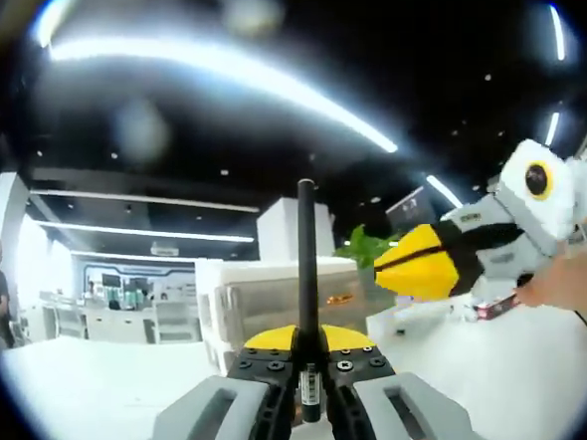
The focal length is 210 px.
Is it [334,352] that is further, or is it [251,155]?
[251,155]

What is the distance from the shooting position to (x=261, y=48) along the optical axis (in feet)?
4.826

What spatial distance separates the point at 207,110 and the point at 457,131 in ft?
12.857

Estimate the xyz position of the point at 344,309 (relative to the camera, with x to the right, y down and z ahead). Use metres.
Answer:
(0.057, 0.100, 0.217)

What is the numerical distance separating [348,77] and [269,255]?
3036mm

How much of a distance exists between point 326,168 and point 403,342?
311.5 cm

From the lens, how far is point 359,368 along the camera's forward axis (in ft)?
0.193

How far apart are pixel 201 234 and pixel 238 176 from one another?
83.83 inches

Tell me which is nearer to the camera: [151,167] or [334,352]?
[334,352]

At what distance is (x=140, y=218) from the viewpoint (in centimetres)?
347.4

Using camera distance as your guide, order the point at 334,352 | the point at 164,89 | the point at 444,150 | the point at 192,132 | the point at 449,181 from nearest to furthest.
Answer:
the point at 334,352
the point at 164,89
the point at 192,132
the point at 444,150
the point at 449,181

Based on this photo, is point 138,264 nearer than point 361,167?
No

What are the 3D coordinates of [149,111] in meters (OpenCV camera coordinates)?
(-1.636, -1.220, 1.737)

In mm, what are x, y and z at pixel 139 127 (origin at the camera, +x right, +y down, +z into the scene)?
(-1863, -1114, 1859)

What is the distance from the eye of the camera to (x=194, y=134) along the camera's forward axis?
7.387 feet

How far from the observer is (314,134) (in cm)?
265.7

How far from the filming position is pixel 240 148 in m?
2.661

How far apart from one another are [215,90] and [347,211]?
3.636 m

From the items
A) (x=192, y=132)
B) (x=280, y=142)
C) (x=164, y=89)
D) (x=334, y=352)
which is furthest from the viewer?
(x=280, y=142)

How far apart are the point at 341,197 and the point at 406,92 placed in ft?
7.945

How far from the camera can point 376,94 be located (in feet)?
6.935

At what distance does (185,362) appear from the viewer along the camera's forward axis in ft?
1.490

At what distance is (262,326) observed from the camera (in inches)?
7.92
